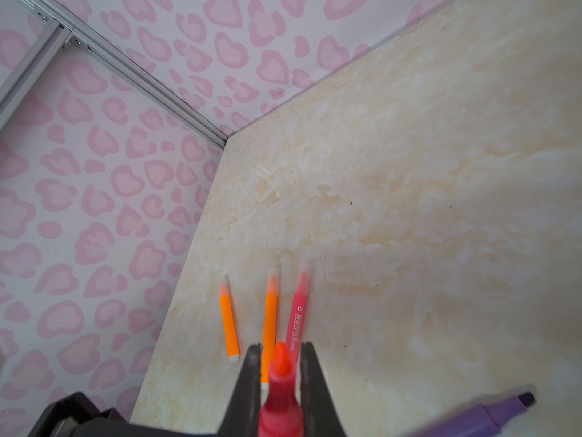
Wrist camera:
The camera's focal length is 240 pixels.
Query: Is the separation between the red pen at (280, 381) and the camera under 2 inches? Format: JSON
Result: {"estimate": false}
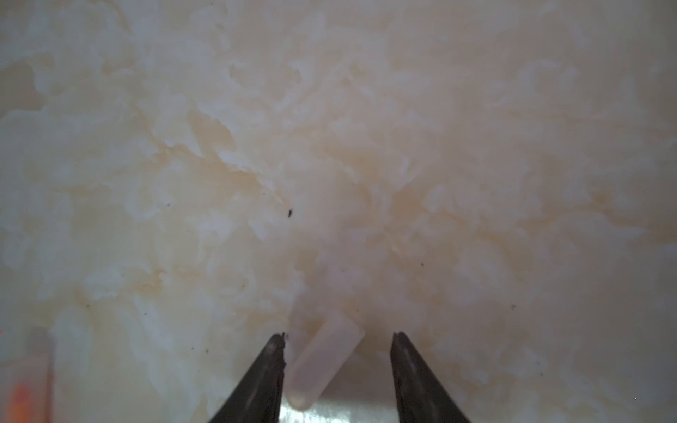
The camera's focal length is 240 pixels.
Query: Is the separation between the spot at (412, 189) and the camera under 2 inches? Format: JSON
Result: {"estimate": false}
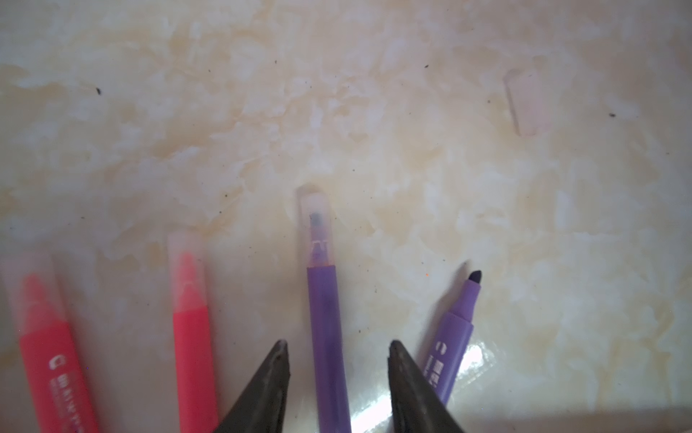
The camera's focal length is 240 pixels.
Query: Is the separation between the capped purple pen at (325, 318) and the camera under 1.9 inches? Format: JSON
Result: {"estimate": false}
